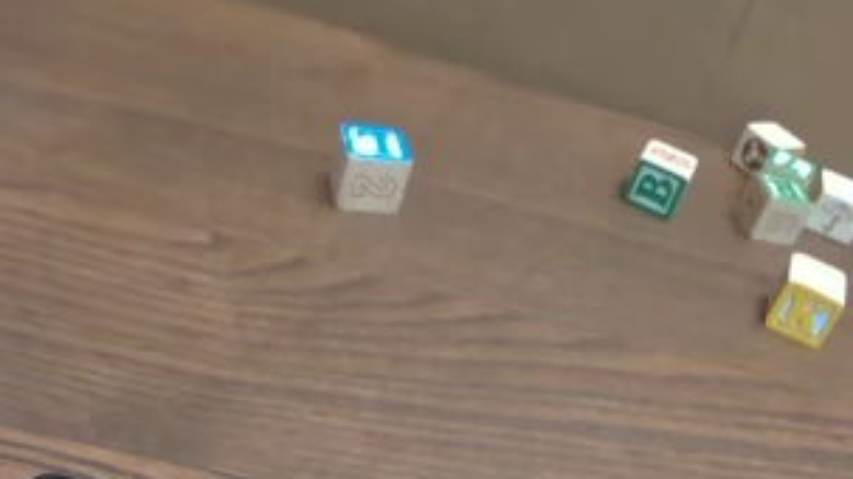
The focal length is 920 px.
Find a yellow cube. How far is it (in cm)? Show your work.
Pixel: (812, 300)
Edges: (793, 336), (824, 266)
Size in pixels = √((824 - 793)² + (336 - 266)²) = 77 px
True size ≈ 3.8 cm
Distance = focal length · true size / size in pixels = 920 · 3.8 / 77 = 45.4 cm
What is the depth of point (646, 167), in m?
0.509
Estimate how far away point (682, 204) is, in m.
0.544
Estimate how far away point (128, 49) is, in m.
0.489
